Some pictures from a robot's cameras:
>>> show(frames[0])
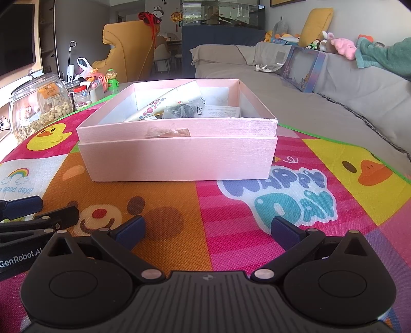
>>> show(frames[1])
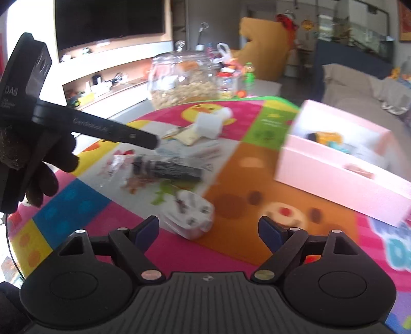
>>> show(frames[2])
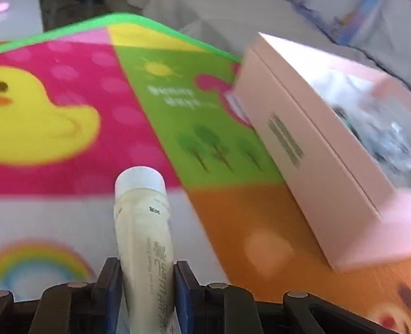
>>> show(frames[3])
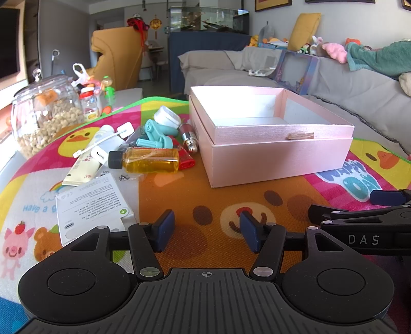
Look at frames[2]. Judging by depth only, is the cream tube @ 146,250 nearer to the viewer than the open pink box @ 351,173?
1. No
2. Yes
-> 2
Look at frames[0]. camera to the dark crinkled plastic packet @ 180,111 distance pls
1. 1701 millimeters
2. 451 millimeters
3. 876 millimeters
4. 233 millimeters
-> 4
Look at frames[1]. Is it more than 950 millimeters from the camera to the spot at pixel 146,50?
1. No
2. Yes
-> 2
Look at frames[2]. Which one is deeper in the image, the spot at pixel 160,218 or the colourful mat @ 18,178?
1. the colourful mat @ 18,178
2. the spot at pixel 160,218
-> 1
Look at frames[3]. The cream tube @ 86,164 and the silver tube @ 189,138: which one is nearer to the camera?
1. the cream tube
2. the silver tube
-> 1
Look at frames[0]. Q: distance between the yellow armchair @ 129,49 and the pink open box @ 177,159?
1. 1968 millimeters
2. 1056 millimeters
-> 1
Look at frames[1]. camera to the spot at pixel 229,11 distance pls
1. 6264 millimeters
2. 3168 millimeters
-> 2
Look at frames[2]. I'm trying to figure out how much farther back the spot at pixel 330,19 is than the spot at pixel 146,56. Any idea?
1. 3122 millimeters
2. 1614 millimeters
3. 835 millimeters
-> 3
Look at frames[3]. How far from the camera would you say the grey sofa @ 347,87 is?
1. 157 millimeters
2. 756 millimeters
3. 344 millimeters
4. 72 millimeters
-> 2
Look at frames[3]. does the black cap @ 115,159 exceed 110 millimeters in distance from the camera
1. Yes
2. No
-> 1
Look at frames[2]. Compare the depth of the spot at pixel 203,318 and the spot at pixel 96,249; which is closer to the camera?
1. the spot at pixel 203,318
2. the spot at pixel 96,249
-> 1
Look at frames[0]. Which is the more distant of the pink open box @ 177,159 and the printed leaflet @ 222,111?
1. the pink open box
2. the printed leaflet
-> 2
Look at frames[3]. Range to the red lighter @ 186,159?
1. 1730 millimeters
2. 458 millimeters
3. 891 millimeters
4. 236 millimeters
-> 4
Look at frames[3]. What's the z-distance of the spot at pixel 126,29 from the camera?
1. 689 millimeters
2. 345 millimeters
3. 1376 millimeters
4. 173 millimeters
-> 3
